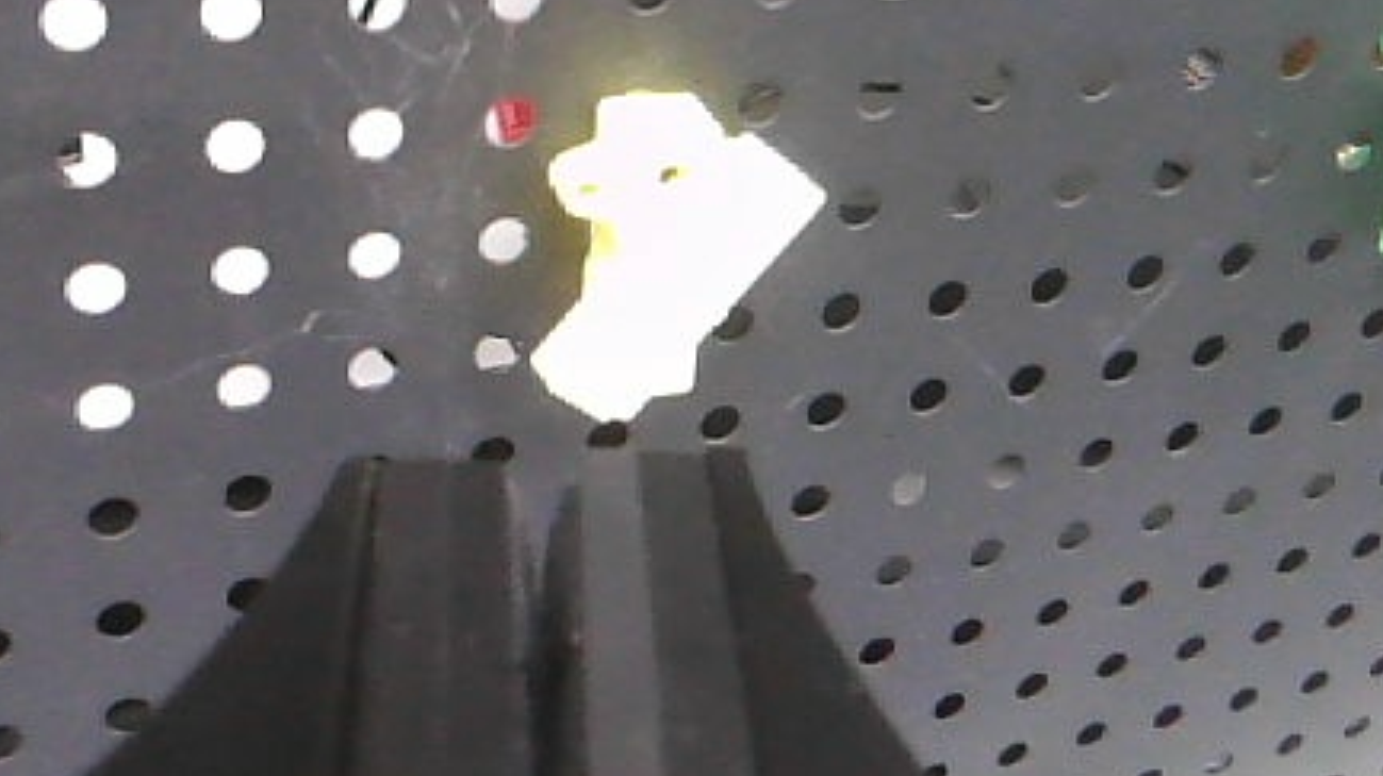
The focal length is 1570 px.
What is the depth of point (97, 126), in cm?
17.1
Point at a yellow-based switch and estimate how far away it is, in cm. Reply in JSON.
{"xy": [691, 205], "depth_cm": 18.2}
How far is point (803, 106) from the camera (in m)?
0.196
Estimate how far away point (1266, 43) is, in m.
0.213
